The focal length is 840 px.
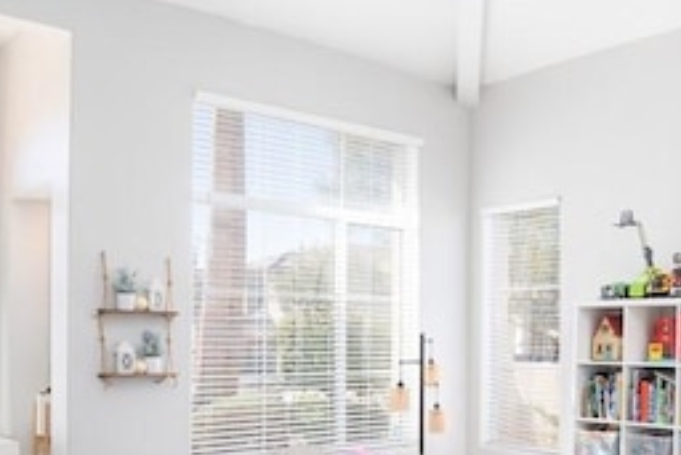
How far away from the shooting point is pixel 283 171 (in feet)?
17.5

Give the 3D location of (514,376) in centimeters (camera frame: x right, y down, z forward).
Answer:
(122, 104, 569)

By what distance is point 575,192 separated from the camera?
5.36 meters

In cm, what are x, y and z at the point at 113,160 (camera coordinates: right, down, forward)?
(-117, -32, 459)

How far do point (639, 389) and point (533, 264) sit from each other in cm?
139

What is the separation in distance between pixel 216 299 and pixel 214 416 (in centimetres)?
68

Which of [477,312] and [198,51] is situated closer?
[198,51]

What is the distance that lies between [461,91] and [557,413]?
231cm

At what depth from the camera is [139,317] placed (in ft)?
15.0

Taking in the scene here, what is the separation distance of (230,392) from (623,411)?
227cm

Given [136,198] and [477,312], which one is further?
[477,312]

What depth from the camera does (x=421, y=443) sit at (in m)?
5.39

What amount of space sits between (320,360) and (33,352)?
1.76 m

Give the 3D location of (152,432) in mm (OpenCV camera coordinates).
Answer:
(-1009, 1121, 4531)

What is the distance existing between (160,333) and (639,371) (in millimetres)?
2684

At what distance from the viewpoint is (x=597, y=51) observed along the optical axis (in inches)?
210

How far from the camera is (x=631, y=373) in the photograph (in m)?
4.57

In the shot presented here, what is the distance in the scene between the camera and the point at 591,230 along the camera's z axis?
5.22 metres

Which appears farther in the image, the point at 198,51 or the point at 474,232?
the point at 474,232

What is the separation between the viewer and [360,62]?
5.70 meters

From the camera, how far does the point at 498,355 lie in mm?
5827
